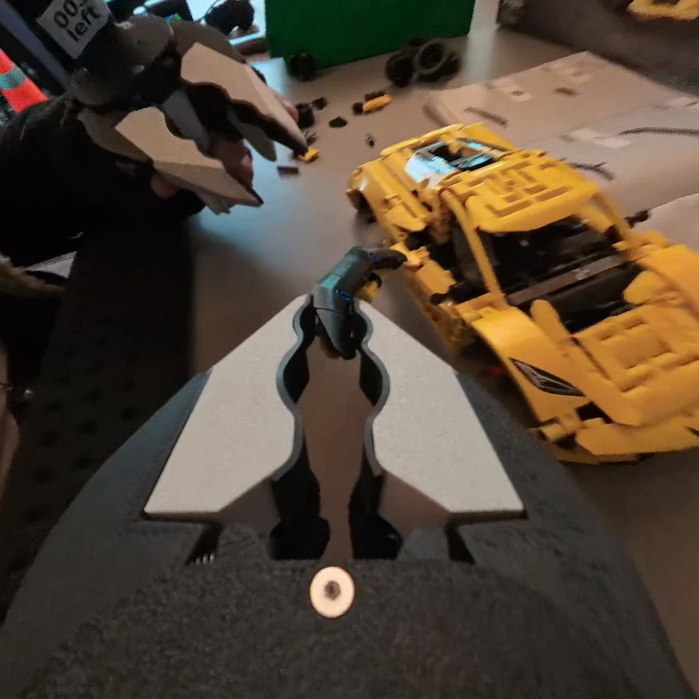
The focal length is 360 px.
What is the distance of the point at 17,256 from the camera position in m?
0.347

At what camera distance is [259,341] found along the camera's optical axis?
0.349 ft

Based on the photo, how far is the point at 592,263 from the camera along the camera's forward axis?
0.198m

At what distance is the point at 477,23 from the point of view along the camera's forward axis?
53.0cm

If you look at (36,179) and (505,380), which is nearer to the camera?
(505,380)

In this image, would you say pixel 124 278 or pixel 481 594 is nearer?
pixel 481 594

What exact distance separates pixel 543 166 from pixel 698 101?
0.820ft

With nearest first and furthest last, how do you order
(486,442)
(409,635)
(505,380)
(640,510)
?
(409,635), (486,442), (640,510), (505,380)

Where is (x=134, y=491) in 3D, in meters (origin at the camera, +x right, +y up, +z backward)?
(-0.040, -0.026, -0.066)

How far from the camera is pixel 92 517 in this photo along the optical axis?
6.2 cm

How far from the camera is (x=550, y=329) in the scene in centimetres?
17.9

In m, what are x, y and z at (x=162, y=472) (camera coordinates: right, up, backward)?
(-0.036, -0.024, -0.070)

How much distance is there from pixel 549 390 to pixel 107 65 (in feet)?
1.008

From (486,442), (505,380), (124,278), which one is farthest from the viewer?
(124,278)

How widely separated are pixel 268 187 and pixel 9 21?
929 millimetres

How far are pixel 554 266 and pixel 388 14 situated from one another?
486 millimetres

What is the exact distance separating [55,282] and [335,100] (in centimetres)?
38.2

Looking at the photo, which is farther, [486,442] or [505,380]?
[505,380]

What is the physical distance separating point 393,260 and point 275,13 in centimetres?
47.2

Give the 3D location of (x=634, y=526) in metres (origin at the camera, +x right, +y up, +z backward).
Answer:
(0.126, -0.078, -0.168)

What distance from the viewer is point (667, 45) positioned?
356mm

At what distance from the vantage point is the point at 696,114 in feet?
1.011

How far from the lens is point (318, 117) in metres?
0.437
